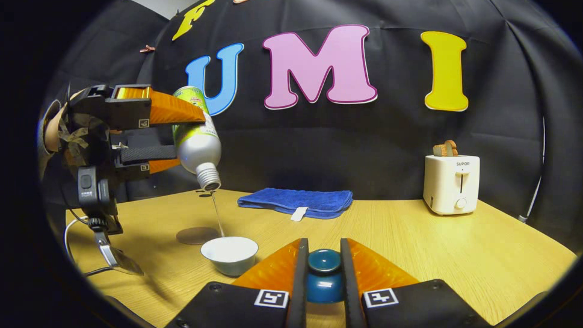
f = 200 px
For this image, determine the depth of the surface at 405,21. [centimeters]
37.2 cm
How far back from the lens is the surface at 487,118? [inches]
13.4 in
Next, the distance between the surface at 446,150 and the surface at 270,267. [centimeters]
48.8 cm
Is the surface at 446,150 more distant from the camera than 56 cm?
no
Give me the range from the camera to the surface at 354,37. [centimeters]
46.6 cm
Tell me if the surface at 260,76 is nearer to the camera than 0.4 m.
no
